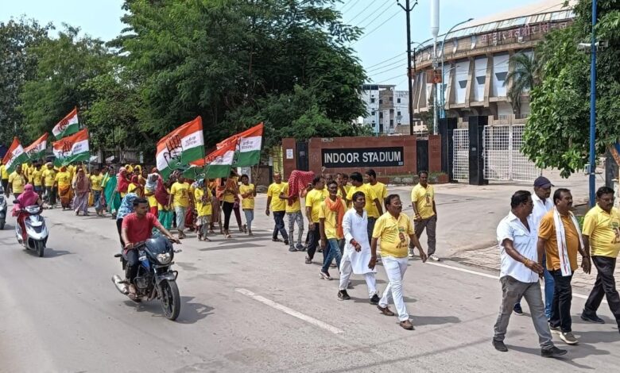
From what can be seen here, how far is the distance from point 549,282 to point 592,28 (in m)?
7.81

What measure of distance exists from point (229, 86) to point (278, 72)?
3351 mm

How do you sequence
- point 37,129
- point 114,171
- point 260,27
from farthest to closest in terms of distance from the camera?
point 37,129
point 260,27
point 114,171

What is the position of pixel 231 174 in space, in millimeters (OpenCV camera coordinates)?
(-1973, -290, 16016)

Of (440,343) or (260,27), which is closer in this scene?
(440,343)

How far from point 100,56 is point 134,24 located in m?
14.6

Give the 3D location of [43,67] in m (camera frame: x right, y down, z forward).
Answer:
(-18.80, -8.43, 44.81)

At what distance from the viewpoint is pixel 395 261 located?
24.2 ft

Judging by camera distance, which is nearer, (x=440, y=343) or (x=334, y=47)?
(x=440, y=343)

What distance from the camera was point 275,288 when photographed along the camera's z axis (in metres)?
9.36

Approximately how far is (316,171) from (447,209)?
391 inches

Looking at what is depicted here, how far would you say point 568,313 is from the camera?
6.63 m

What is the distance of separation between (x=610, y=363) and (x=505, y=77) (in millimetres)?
74512

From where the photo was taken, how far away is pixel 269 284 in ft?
31.7

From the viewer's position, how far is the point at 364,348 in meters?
6.42

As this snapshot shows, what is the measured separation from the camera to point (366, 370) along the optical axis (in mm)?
5781

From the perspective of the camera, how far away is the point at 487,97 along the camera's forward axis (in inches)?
3142

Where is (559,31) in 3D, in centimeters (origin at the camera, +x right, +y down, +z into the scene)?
(673, -420, 1717)

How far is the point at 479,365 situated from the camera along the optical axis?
5863 mm

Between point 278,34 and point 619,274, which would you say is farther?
point 278,34

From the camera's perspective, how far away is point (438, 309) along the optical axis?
8070 millimetres

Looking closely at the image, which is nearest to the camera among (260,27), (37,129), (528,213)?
(528,213)

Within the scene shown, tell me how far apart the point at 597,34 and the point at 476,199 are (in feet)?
30.2
